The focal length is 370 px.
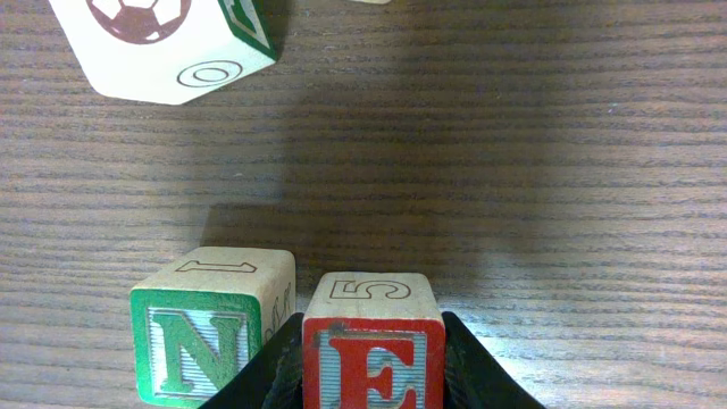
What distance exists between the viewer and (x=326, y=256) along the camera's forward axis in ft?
0.35

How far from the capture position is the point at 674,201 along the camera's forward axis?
97 mm

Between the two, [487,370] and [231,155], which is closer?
[487,370]

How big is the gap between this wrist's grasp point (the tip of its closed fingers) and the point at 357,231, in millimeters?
28

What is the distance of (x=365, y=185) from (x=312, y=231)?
20 mm

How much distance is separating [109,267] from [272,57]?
8.1 centimetres

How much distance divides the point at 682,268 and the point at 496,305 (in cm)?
5.1

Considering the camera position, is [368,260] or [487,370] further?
[368,260]

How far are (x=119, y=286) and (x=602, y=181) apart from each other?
143 mm

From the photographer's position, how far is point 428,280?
0.346ft

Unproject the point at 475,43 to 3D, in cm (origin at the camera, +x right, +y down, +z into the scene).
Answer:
(2.8, -4.1, 9.3)

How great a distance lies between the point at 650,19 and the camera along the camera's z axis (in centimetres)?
8.9

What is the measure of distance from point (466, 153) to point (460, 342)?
4.8 centimetres

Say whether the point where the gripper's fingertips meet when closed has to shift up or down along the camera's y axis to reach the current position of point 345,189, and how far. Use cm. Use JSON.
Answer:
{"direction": "up", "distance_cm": 3.8}

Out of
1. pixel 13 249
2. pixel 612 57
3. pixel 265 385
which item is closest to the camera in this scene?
pixel 265 385

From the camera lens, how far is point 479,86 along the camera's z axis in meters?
0.10

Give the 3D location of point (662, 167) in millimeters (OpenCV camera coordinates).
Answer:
(78, -10, 96)

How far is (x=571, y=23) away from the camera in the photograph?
9.1 cm

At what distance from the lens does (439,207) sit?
10.1 centimetres

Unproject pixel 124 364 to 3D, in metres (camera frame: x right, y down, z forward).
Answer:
(-0.078, 0.051, 0.118)

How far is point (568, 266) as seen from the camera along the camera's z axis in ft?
0.34

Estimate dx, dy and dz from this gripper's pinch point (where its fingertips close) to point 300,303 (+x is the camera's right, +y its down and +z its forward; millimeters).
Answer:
(-19, -4, 14)

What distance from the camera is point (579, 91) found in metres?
0.09

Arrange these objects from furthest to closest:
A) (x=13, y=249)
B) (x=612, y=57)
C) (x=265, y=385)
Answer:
(x=13, y=249) → (x=612, y=57) → (x=265, y=385)

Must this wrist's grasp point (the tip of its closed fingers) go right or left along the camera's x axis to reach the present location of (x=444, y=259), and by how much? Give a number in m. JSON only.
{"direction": "right", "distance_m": 0.023}

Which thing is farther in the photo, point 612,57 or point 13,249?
point 13,249

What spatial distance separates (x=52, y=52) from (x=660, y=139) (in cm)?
16.4
